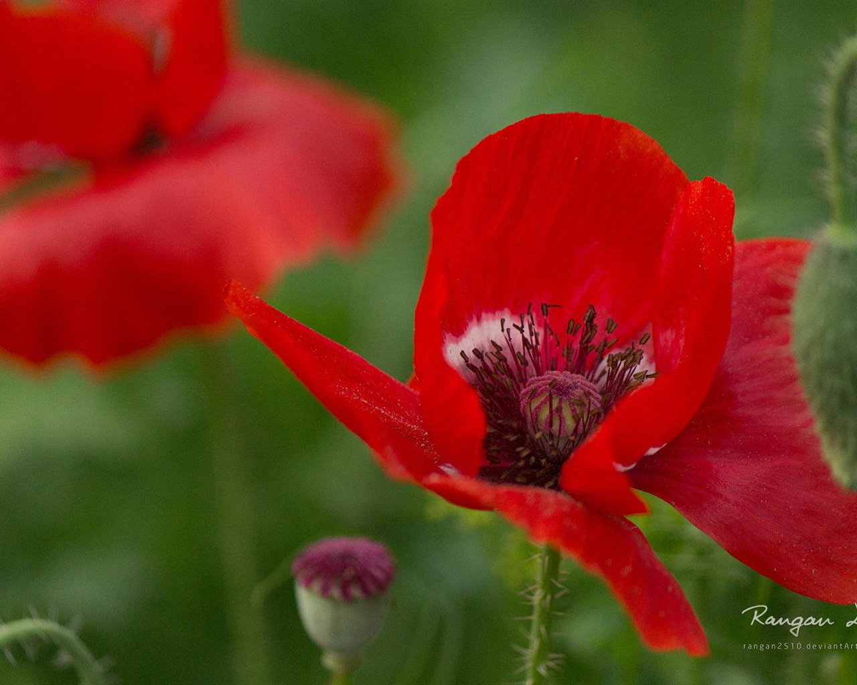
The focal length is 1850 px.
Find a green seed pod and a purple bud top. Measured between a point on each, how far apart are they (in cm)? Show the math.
Green seed pod: pixel (342, 596), depth ~ 23.2 cm
Purple bud top: pixel (345, 568), depth ~ 23.3 cm
Gap in the image plane ~ 0.3 cm
Depth gap = 23.3 - 23.2 = 0.1 cm
Straight-line distance = sqrt(gap in the image plane**2 + depth gap**2) = sqrt(0.3**2 + 0.1**2) = 0.3 cm
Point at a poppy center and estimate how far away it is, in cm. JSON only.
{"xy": [548, 390], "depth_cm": 21.8}
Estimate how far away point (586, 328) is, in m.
0.224
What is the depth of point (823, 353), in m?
0.181
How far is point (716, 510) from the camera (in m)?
0.208
